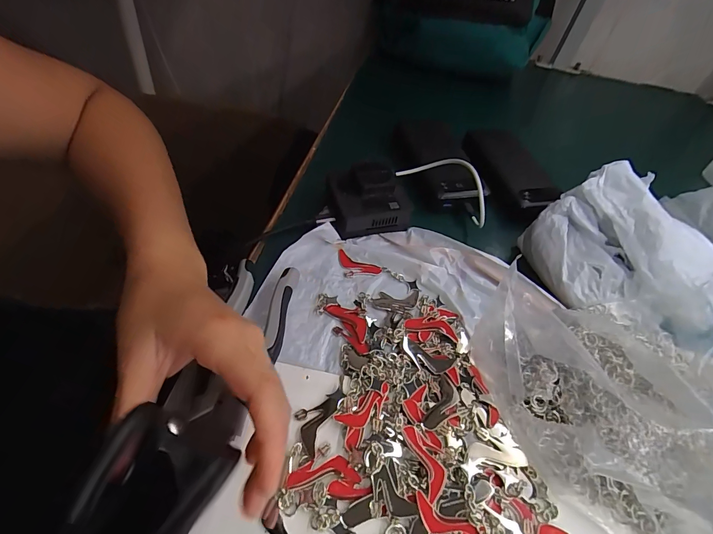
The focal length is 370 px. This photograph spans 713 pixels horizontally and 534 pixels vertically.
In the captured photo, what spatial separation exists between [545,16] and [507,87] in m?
0.135

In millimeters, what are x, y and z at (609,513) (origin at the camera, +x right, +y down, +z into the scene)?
(167, 163, 241)

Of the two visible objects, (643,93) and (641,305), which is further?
(643,93)

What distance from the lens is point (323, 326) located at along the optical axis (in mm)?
310

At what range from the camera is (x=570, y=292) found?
33.0cm

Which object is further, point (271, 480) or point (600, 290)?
point (600, 290)

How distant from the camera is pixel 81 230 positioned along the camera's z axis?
0.335 meters

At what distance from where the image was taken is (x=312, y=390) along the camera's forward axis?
272mm

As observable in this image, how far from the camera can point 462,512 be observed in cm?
23.0

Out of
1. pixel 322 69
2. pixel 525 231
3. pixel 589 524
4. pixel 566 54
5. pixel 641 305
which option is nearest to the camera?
pixel 589 524

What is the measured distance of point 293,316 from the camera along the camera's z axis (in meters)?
0.310

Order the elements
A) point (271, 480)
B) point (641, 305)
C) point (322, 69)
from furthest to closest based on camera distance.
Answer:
point (322, 69), point (641, 305), point (271, 480)

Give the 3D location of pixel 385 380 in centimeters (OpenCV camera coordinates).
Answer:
(2.2, 8.6, 27.6)

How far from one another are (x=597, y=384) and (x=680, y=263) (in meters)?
0.125

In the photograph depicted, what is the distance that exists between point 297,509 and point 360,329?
0.133m

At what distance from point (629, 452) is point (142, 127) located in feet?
1.481

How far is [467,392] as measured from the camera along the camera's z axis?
0.280 meters

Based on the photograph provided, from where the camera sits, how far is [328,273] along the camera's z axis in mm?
343

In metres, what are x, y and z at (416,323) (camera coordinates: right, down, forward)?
(0.051, 0.048, 0.313)

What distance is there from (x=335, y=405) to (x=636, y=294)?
0.917 ft

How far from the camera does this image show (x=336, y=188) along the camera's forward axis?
37.3 centimetres

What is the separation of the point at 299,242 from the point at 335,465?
193 millimetres

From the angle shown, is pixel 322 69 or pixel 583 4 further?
pixel 322 69
